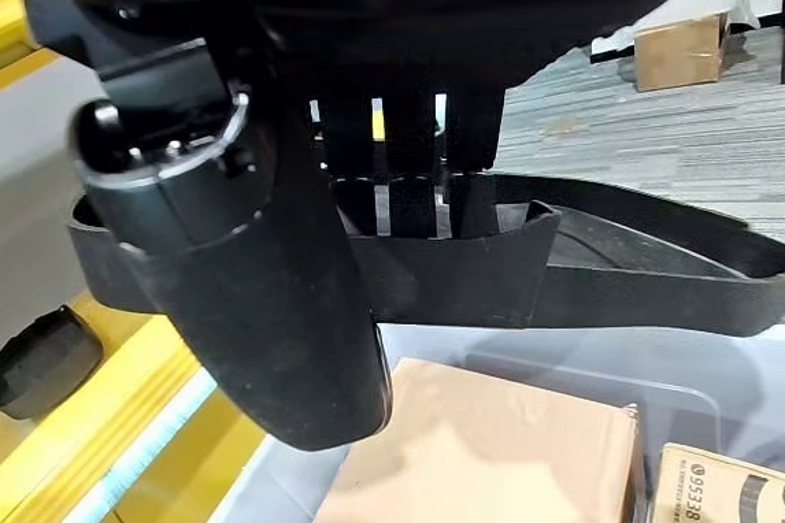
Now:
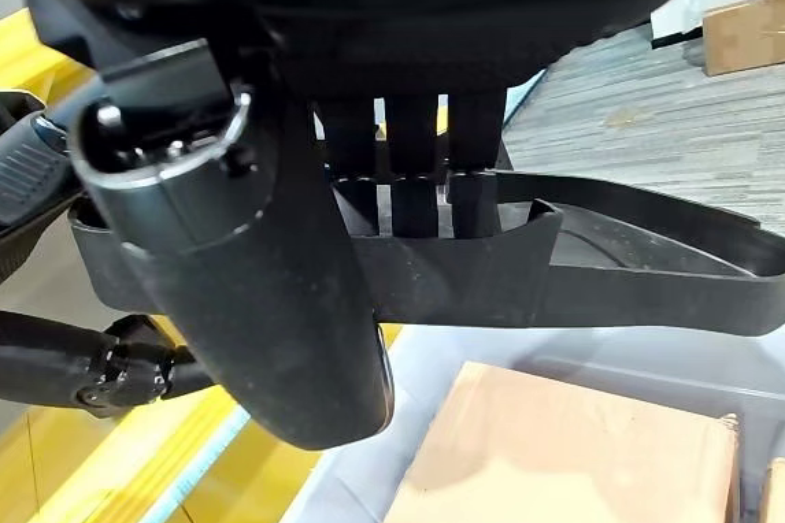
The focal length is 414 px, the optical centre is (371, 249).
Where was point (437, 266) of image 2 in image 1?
moved
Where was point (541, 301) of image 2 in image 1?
on the gripper
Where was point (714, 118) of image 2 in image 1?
[641, 132]
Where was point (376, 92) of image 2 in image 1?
on the gripper
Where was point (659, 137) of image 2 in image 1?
[592, 147]
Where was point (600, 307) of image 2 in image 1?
on the gripper
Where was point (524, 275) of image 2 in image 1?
on the gripper
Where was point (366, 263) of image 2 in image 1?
on the gripper
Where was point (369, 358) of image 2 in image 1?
on the gripper
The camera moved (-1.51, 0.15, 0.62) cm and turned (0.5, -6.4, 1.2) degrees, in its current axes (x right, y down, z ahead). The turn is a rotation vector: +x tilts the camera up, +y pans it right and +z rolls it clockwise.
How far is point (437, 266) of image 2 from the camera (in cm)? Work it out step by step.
Same point in image 1: it moved, so can't triangulate
Depth by eye ≈ 8.8 cm
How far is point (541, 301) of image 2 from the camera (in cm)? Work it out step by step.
Same point in image 1: it moves with the camera, so can't triangulate
Depth by eye ≈ 9.8 cm
